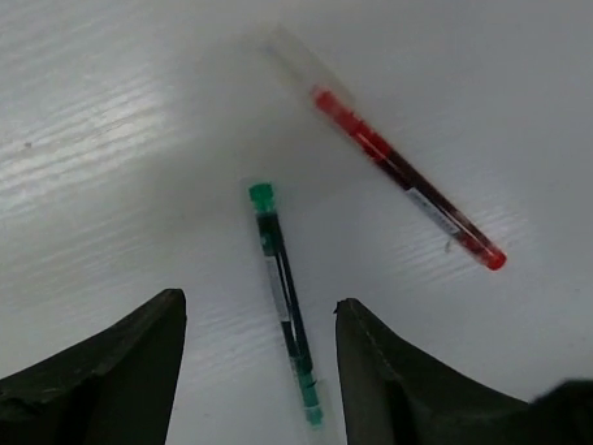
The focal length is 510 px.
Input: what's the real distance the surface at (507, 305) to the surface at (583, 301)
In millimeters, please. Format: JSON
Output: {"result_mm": 40}
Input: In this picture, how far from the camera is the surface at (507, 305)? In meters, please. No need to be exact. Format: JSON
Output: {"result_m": 0.24}
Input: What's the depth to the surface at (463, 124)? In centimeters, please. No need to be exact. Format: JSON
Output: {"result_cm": 22}
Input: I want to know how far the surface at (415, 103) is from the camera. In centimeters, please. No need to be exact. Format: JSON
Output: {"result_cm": 21}
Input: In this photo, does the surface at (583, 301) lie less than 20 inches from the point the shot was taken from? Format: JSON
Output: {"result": true}
